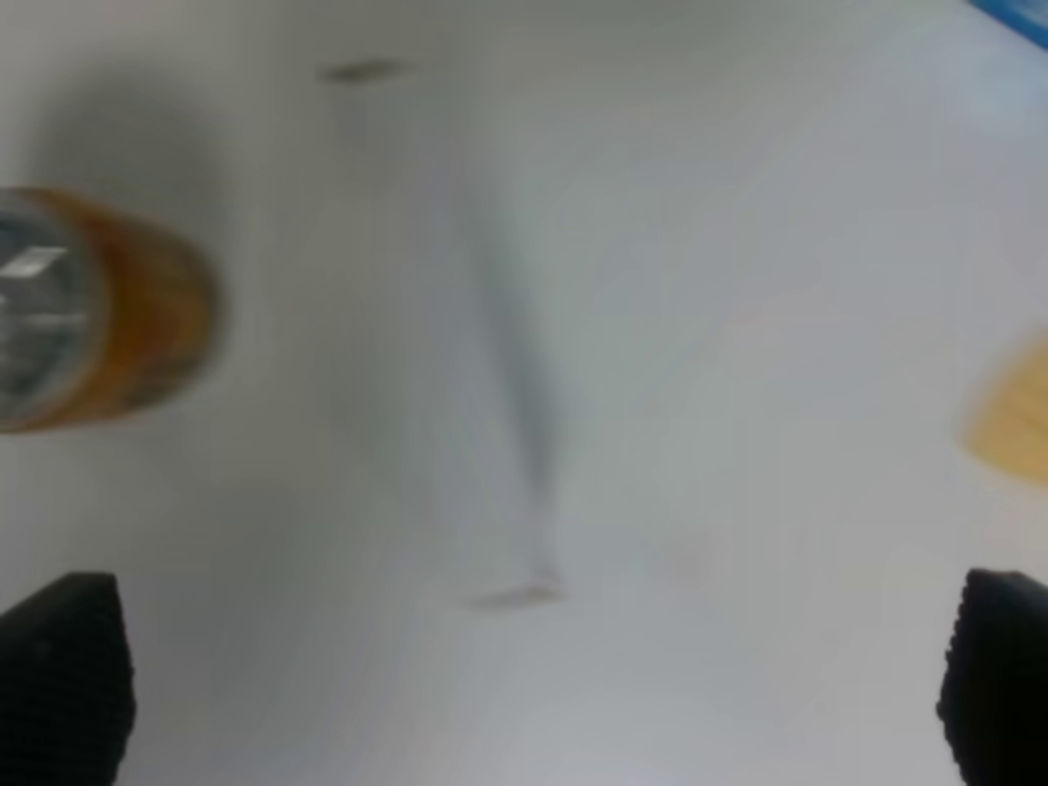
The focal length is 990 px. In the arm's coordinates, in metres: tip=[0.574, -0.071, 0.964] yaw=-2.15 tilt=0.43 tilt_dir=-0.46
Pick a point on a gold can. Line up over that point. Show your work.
Gold can: at (82, 313)
Going straight down, the gripper lands at: (546, 502)
Gap right in the picture: about -0.117 m
Gap up in the picture: about 0.054 m
Picture right, in the arm's axes = (cos(yaw), sin(yaw)) = (cos(-2.15), sin(-2.15)) = (-0.547, -0.837)
Picture up, in the arm's axes = (-sin(yaw), cos(yaw)) = (0.837, -0.547)
Move = gap right * picture right + gap up * picture up = -0.117 * (-0.547, -0.837) + 0.054 * (0.837, -0.547) = (0.109, 0.068) m
Goal = tip + move = (0.574, -0.071) + (0.109, 0.068) = (0.683, -0.003) m
Length of the move = sqrt(0.109^2 + 0.068^2) = 0.128 m
Lined up already (within 0.02 m)? 0.128 >= 0.02, so no
